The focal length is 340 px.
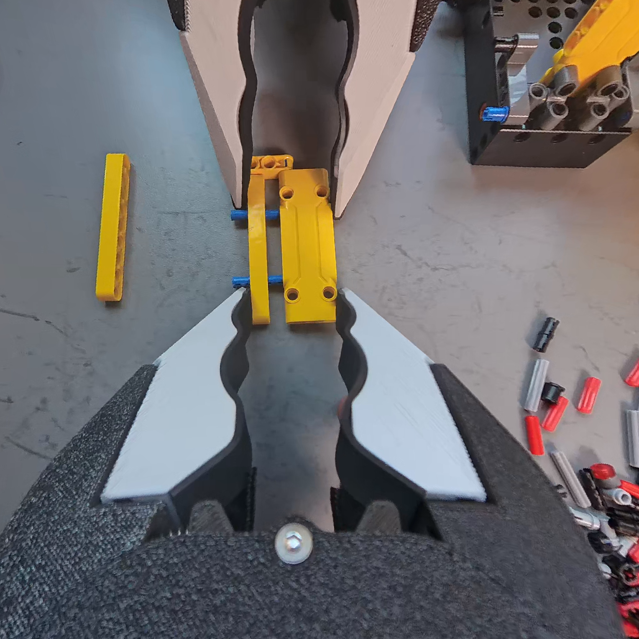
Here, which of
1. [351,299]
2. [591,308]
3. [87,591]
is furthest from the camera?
[591,308]

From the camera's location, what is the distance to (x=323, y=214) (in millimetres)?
156

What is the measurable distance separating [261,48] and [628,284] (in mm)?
216

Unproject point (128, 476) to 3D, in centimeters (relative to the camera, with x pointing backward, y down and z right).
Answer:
(-6.2, 3.0, -3.7)

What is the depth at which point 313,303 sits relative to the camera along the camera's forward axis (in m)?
0.148

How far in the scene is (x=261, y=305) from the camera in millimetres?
148

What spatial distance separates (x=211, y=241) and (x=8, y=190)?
0.335 ft

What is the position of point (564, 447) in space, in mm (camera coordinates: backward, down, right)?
(-153, 56, 106)

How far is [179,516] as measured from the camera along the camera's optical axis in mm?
62

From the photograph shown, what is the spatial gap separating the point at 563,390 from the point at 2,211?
10.58 inches

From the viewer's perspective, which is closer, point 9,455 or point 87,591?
point 87,591

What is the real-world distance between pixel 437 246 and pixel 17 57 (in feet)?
0.770

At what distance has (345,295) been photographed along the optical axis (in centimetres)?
12.9

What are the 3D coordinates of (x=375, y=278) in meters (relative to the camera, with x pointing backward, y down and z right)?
(-0.161, -0.019, 0.026)

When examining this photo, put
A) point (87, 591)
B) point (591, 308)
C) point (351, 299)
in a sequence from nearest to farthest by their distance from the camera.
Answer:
point (87, 591) < point (351, 299) < point (591, 308)

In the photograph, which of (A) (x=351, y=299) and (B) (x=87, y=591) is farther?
(A) (x=351, y=299)

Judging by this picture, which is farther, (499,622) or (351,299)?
(351,299)

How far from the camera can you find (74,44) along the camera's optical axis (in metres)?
0.170

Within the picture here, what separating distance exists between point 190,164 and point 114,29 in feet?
0.292

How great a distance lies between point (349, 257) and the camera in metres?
0.162

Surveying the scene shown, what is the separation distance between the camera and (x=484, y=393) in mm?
155

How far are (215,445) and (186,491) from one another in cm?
1.0

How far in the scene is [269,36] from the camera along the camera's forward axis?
0.179 metres
